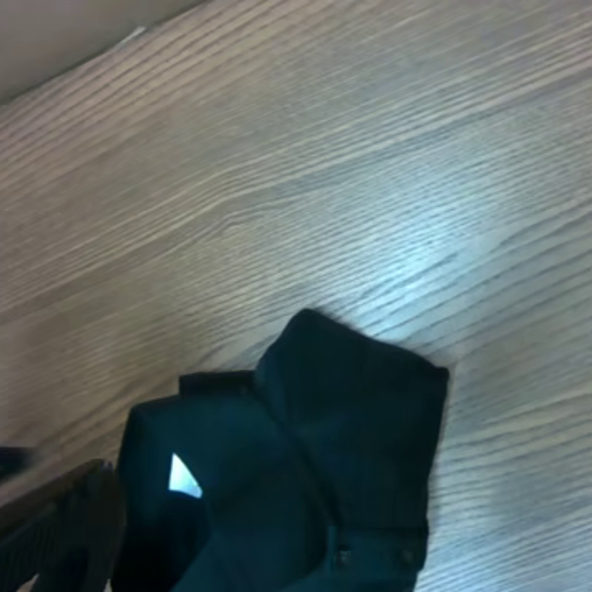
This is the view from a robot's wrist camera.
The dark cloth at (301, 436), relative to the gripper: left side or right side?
left
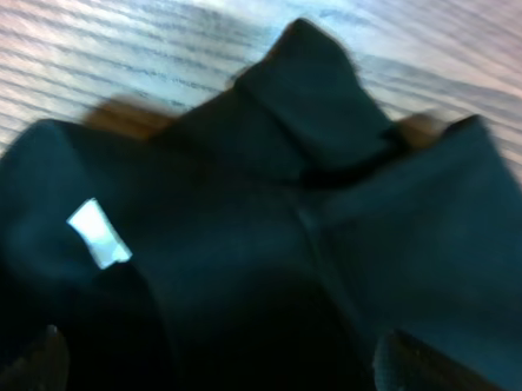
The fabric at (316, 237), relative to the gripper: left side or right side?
right
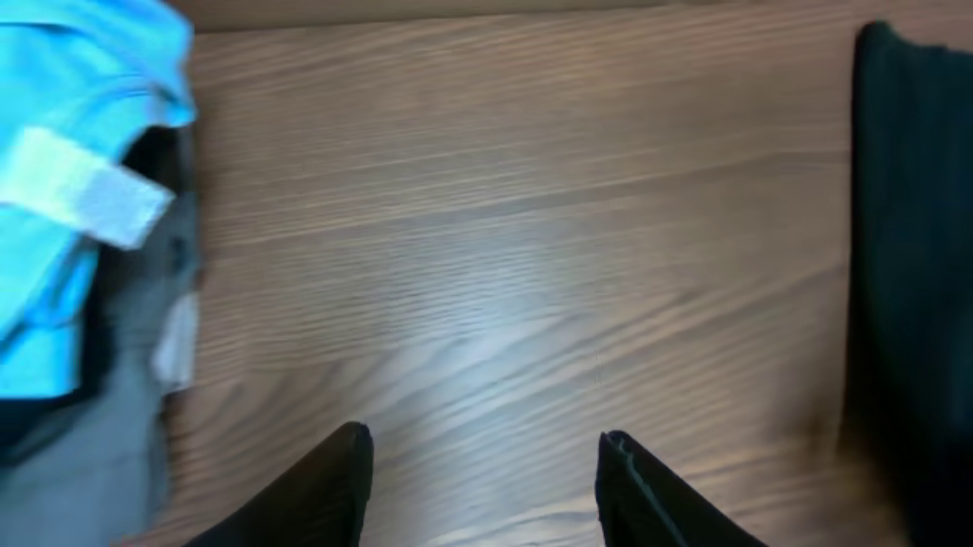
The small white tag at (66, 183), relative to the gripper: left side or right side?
left
